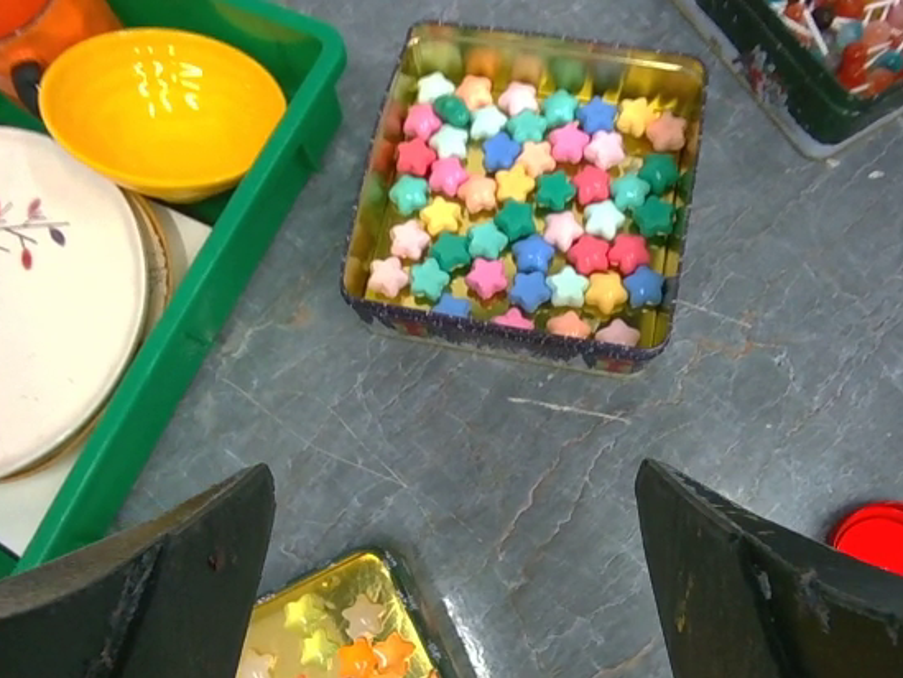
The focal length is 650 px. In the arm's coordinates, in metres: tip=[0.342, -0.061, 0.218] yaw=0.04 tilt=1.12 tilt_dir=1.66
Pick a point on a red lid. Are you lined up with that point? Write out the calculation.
Red lid: pixel (892, 535)
Spot straight below the gripper: (497, 522)
Error right in the picture ≈ 0.206 m
Error up in the picture ≈ -0.009 m
Picture right, in the arm's axes = (cos(yaw), sin(yaw)) = (cos(0.04), sin(0.04)) = (0.999, 0.040)
Picture up, in the arm's axes = (-sin(yaw), cos(yaw)) = (-0.040, 0.999)
Move = error right × picture right + error up × picture up = 0.206 × (0.999, 0.040) + (-0.009) × (-0.040, 0.999) = (0.206, -0.001) m
Target = tip + move = (0.342, -0.061) + (0.206, -0.001) = (0.548, -0.062) m
Distance to move = √(0.206² + (-0.001)²) = 0.206 m
Lined up (within 0.02 m)? 0.206 ≥ 0.02, so no
